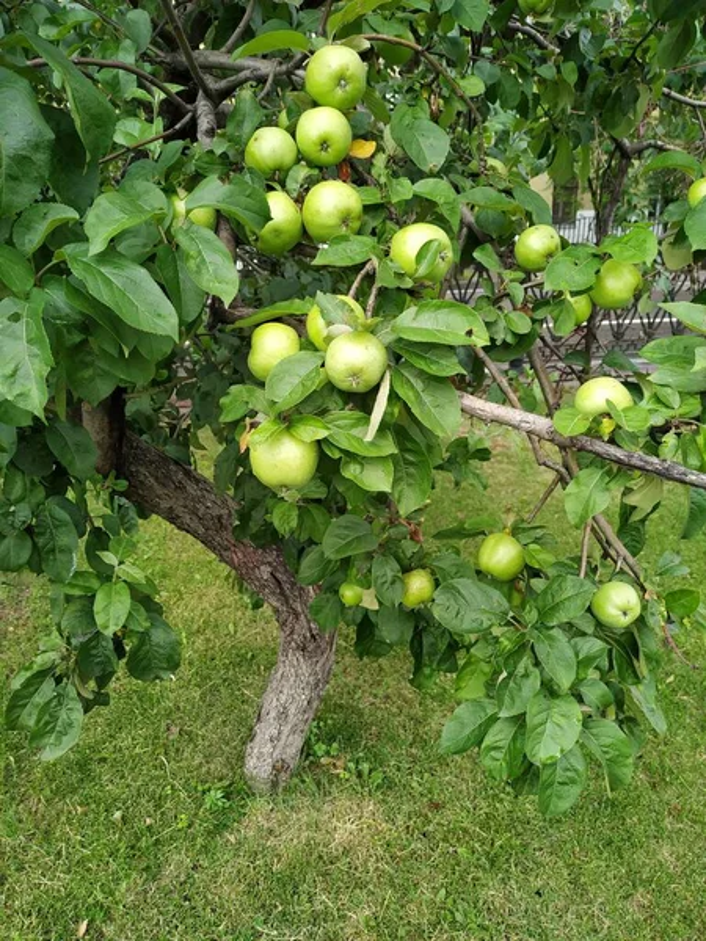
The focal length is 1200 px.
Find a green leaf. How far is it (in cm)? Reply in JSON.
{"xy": [82, 101], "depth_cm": 101.8}
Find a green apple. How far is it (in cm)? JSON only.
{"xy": [284, 460], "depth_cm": 114.0}
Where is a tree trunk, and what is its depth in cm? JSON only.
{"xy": [253, 571], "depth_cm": 236.1}
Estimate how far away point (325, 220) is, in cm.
122.7
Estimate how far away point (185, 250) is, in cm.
110.3
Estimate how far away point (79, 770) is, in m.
2.57
